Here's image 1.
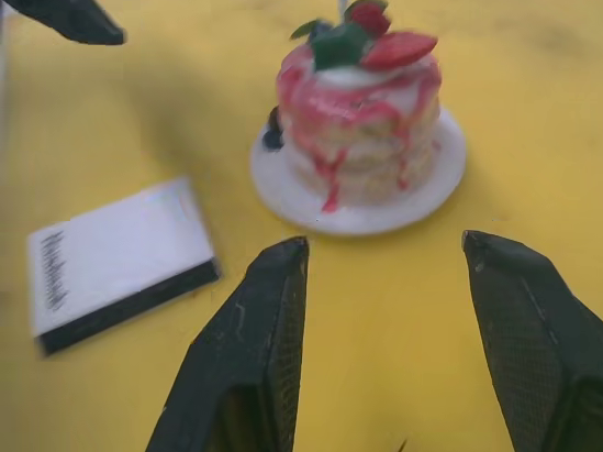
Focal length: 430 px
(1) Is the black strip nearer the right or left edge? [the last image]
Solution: left
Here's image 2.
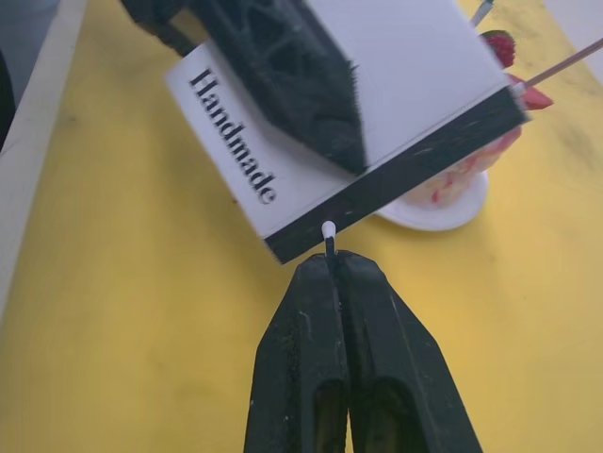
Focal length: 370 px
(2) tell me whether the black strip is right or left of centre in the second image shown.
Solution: right
